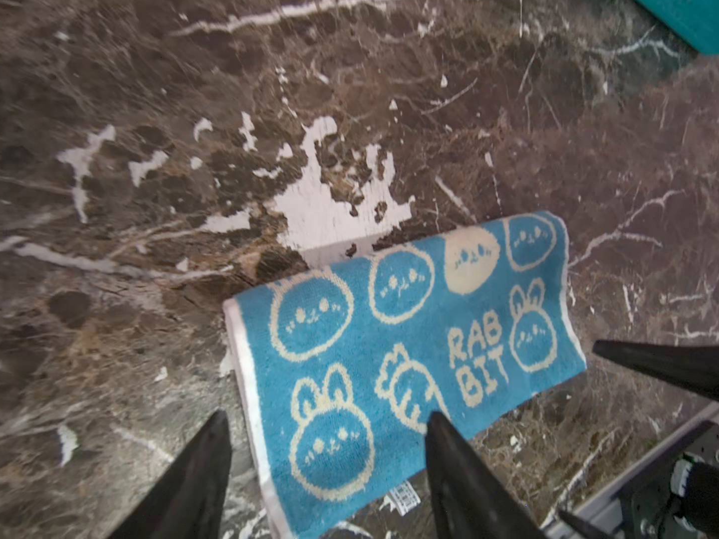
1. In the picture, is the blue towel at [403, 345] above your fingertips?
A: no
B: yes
B
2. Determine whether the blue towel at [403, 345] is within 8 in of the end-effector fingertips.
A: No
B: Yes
B
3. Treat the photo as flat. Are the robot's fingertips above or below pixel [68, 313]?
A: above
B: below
B
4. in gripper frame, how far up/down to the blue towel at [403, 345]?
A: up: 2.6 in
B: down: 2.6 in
B
